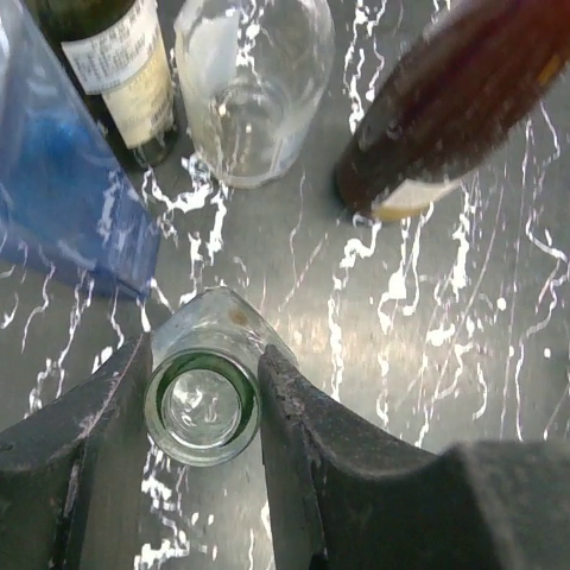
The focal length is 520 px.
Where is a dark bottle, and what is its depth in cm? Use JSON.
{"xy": [474, 74], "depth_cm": 21.7}
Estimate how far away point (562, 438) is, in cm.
37.6
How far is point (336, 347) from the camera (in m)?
0.391
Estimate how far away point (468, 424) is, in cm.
38.0
